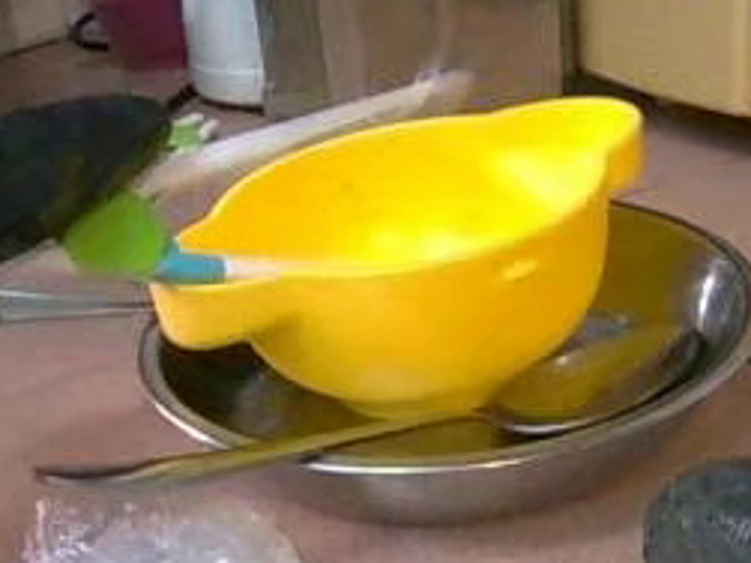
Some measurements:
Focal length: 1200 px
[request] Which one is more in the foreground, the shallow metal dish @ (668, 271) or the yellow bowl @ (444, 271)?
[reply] I'd say the yellow bowl.
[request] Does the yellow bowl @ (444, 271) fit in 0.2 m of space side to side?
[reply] Yep.
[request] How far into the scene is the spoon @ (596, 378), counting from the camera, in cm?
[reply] Maybe 29.6 cm.
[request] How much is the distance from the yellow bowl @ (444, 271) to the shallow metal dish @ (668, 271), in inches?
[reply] Approximately 3.2 in.
